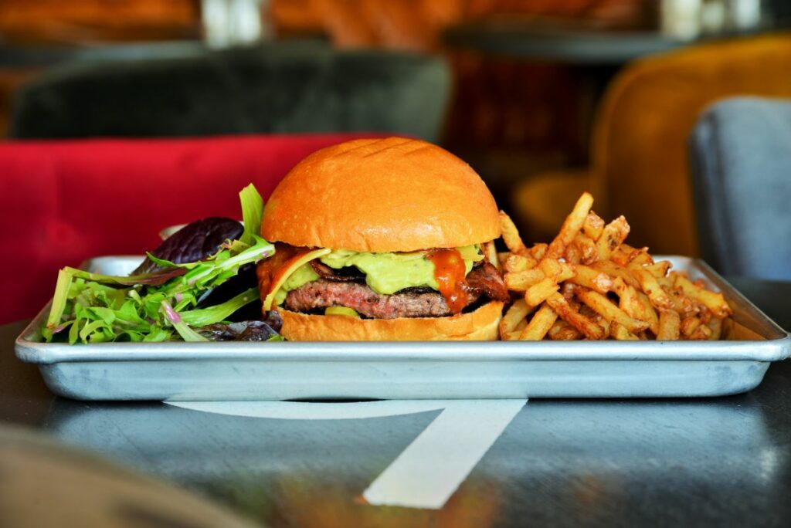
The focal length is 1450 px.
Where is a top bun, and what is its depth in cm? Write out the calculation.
Pixel: (382, 199)
Endpoints: (268, 201), (493, 199)
Size in the image = sqrt((493 - 268)^2 + (201 - 199)^2) = 225 px
Physical size ≈ 10.2 cm
Depth = focal length * physical size / size in the image = 1450 * 10.2 / 225 = 65.7 cm
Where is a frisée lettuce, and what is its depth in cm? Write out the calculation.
Pixel: (160, 292)
Endpoints: (41, 332), (273, 252)
Size in the image = sqrt((273 - 41)^2 + (332 - 252)^2) = 245 px
Physical size ≈ 11.0 cm
Depth = focal length * physical size / size in the image = 1450 * 11.0 / 245 = 65.1 cm
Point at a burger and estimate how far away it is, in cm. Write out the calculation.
Pixel: (383, 246)
Endpoints: (262, 235), (494, 256)
Size in the image = sqrt((494 - 262)^2 + (256 - 235)^2) = 233 px
Physical size ≈ 10.6 cm
Depth = focal length * physical size / size in the image = 1450 * 10.6 / 233 = 66.0 cm
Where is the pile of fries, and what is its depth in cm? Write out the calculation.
Pixel: (600, 288)
Endpoints: (500, 265), (730, 313)
Size in the image = sqrt((730 - 500)^2 + (313 - 265)^2) = 235 px
Physical size ≈ 10.6 cm
Depth = focal length * physical size / size in the image = 1450 * 10.6 / 235 = 65.4 cm
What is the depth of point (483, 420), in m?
0.58
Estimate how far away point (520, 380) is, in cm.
58.8
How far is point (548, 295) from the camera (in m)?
0.64
